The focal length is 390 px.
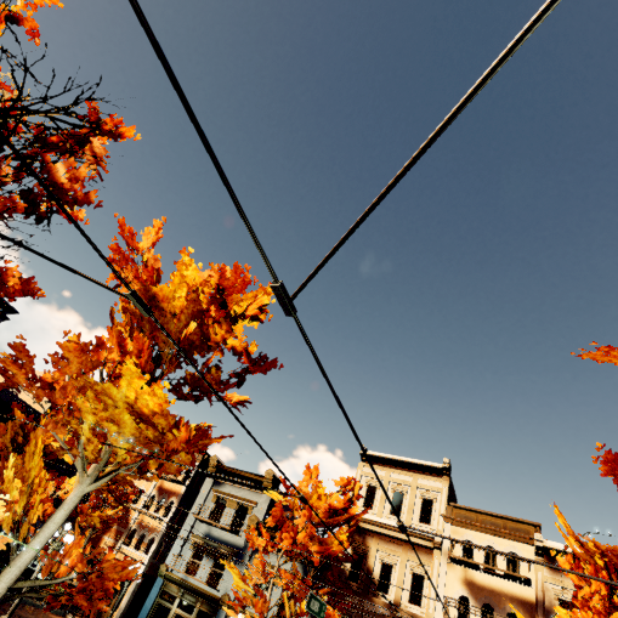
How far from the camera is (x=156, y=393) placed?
688 cm

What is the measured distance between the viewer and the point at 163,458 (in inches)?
274

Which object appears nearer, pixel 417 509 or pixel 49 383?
pixel 49 383

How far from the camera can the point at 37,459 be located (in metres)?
7.50

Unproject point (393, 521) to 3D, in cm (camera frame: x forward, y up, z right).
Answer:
(2212, -1198, 466)

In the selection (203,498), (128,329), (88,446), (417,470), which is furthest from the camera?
(203,498)

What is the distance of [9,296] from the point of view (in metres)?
6.09

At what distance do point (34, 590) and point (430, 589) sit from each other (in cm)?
2148

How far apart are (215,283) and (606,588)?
15.8 metres

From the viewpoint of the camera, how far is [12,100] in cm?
578

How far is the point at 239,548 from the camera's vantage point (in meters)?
23.4

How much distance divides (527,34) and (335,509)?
21.5 m

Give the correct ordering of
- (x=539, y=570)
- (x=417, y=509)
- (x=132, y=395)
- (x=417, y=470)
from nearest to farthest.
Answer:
(x=132, y=395) → (x=539, y=570) → (x=417, y=509) → (x=417, y=470)

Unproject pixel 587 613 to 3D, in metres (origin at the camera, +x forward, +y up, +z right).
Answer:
(13.27, -9.94, 8.96)

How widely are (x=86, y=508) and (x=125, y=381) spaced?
22.2 m

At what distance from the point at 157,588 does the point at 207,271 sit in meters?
24.0

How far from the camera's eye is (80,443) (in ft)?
23.7

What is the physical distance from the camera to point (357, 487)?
19450 millimetres

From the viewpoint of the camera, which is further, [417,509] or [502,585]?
[417,509]

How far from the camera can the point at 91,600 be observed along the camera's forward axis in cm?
734

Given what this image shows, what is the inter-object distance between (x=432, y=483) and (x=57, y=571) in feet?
65.7

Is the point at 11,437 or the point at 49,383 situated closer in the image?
the point at 49,383

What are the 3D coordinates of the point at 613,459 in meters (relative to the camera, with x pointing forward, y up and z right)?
(6.94, -2.54, 5.07)
